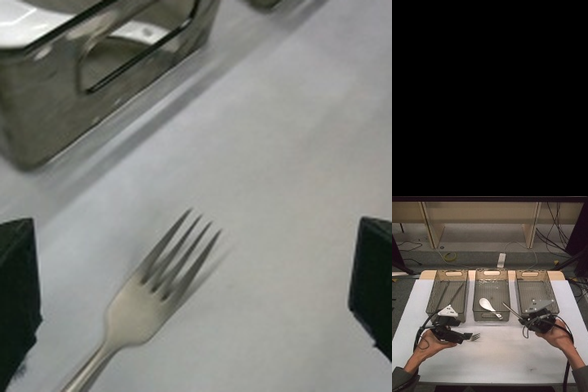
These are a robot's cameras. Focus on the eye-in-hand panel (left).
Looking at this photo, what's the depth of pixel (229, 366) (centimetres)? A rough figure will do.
Looks like 19 centimetres.
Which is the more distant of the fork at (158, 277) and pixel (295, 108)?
I'd go with pixel (295, 108).
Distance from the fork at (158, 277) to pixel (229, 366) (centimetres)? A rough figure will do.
It's about 5 centimetres.
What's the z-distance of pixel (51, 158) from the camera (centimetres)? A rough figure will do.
Pixel (51, 158) sits about 21 centimetres away.
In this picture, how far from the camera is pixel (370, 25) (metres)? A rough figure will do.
About 0.33 metres.
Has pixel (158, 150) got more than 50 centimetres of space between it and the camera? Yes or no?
no
